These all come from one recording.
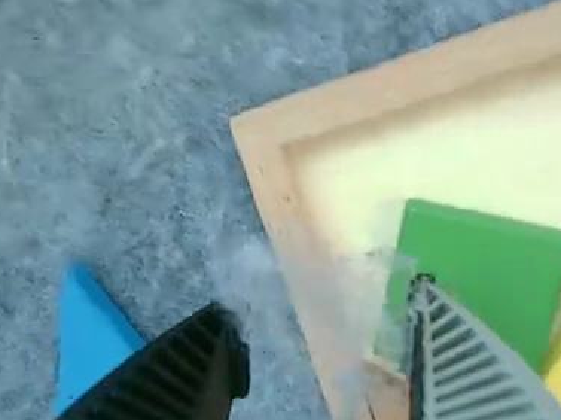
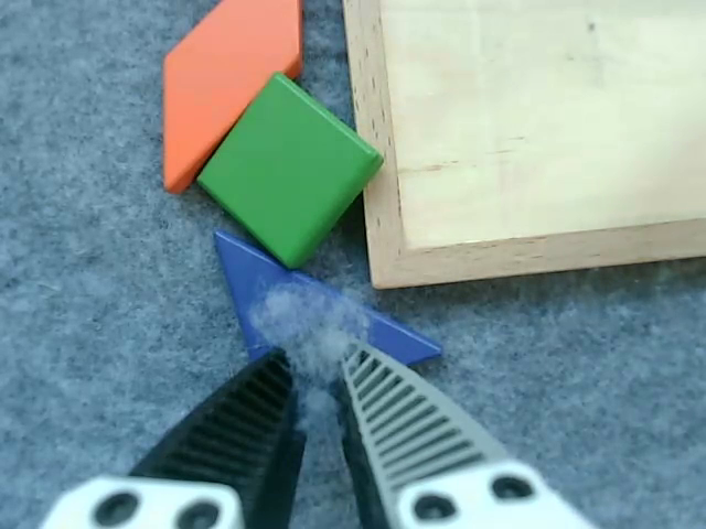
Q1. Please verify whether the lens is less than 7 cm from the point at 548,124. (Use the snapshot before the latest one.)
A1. no

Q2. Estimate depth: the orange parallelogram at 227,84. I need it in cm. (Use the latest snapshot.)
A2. 12.6

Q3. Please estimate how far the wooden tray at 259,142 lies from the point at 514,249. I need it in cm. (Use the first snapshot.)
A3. 5.7

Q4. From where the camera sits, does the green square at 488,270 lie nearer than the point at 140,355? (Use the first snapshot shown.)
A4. no

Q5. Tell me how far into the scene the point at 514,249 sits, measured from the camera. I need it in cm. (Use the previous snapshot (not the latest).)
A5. 13.6

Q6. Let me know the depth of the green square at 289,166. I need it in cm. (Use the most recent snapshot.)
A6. 11.9

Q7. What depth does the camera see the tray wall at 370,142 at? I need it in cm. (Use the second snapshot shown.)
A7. 12.4

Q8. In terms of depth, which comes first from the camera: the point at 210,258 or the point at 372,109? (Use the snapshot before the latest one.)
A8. point at 372,109

